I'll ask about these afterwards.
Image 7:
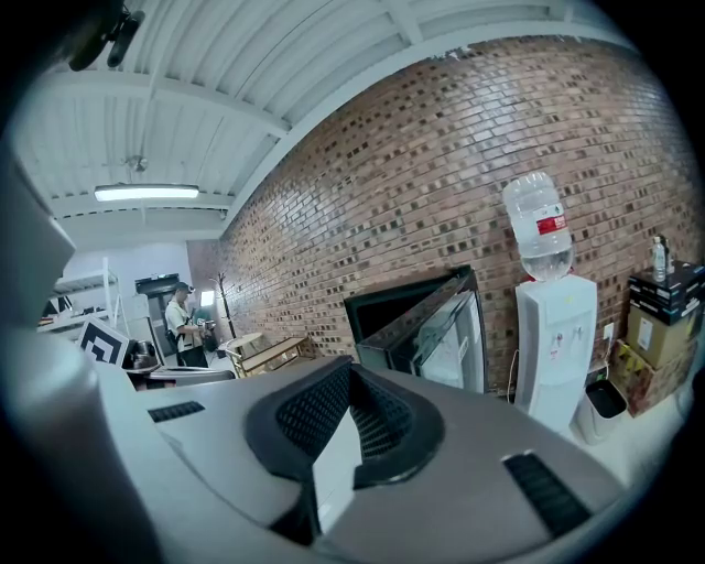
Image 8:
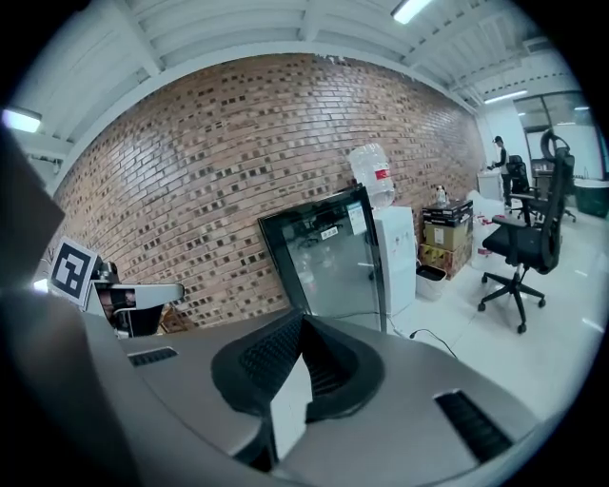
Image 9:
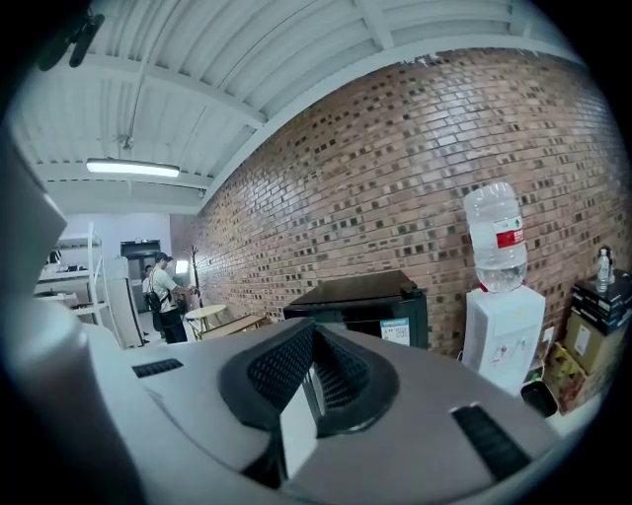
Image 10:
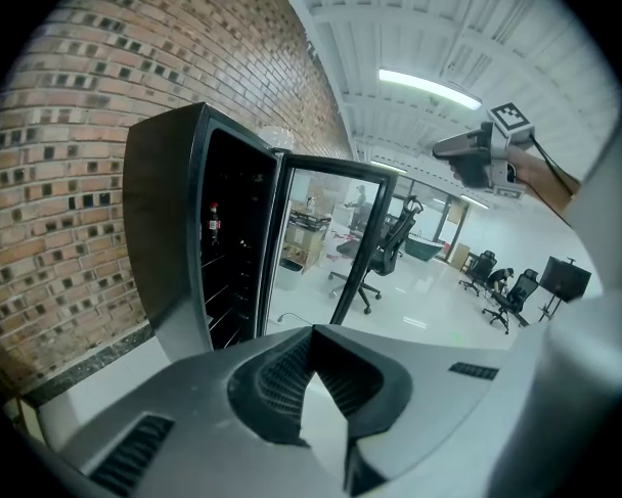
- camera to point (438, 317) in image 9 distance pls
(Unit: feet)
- About 2.1 ft.
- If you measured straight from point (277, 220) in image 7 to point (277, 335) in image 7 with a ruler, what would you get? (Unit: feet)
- About 4.6 ft.
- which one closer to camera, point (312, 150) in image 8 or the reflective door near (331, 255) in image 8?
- The reflective door near (331, 255) in image 8.
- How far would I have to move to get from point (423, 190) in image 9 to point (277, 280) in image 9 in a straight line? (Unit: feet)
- About 4.3 ft.
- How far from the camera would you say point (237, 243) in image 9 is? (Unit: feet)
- About 5.7 ft.
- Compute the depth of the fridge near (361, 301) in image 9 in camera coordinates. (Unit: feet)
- About 1.2 ft.
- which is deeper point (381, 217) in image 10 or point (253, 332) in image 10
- Point (253, 332) in image 10.
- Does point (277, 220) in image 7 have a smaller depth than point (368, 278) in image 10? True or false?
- True.
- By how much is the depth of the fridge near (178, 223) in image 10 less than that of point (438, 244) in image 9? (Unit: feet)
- 1.4 ft.
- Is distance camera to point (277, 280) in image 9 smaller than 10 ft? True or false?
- True.
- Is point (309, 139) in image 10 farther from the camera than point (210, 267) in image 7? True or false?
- False.
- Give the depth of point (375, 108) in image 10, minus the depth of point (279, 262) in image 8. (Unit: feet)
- 5.6 ft.
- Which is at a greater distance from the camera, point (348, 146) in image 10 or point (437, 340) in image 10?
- Point (348, 146) in image 10.
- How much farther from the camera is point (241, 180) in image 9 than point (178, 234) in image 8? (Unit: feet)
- 2.6 ft.
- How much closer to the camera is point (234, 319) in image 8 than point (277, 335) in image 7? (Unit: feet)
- 3.1 ft.
